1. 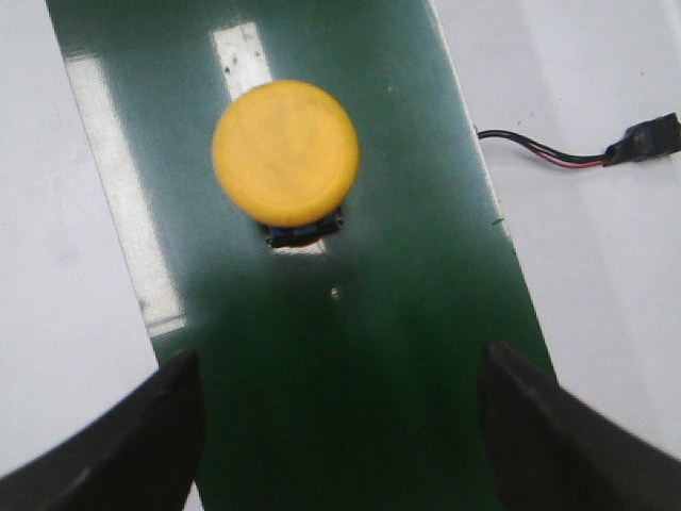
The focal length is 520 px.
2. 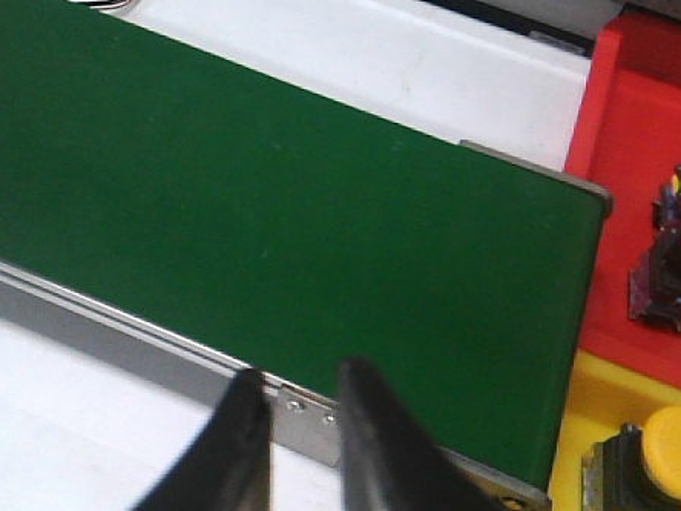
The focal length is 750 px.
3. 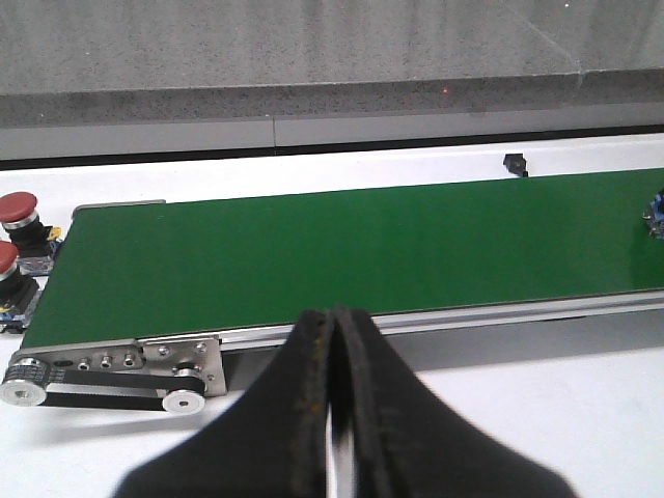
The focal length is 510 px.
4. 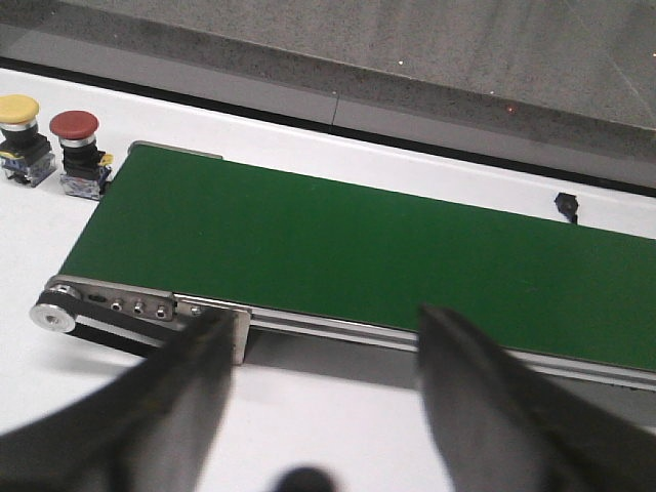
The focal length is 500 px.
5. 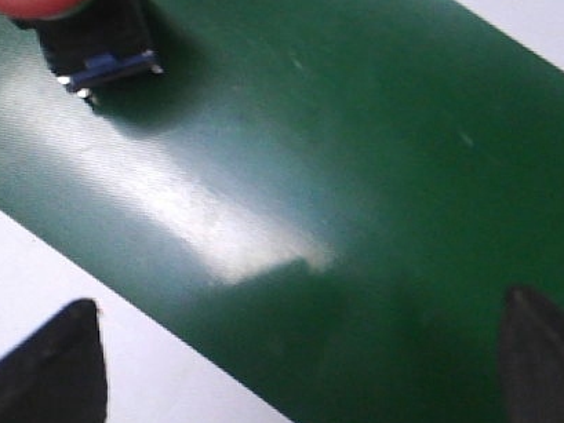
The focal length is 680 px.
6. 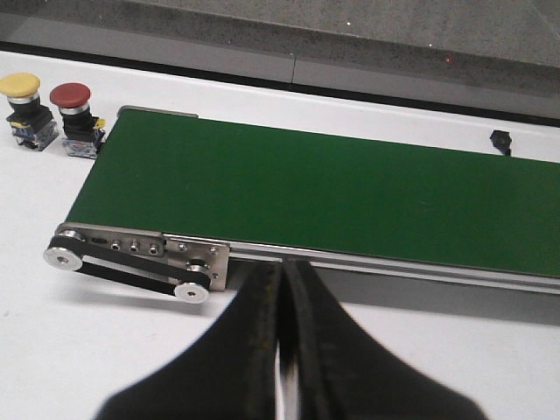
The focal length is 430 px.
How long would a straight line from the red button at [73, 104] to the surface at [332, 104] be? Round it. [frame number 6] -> 33 cm
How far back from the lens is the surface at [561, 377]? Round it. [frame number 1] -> 28 cm
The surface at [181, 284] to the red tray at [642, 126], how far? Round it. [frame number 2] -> 32 cm
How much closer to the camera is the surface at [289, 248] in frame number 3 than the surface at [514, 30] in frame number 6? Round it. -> 22 cm
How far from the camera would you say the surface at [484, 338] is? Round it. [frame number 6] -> 39 cm
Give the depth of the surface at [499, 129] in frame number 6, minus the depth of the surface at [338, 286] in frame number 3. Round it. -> 23 cm
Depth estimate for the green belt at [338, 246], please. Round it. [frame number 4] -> 39 cm
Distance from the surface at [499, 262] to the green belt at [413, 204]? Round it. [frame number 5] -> 3 cm
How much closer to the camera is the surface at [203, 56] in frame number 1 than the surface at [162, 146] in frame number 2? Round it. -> 15 cm
